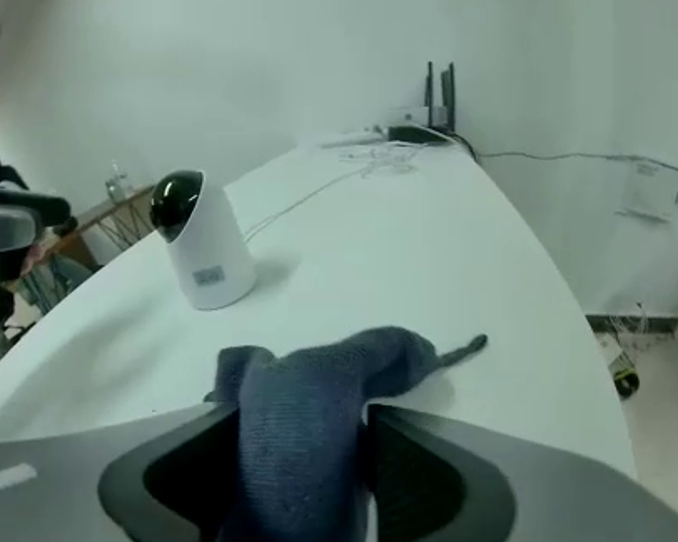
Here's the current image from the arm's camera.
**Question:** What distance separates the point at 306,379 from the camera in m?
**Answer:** Roughly 0.080 meters.

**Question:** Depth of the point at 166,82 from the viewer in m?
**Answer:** Roughly 0.913 meters.

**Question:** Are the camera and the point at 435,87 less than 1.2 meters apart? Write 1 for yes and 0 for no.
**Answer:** 1

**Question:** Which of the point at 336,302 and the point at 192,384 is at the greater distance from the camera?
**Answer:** The point at 336,302.

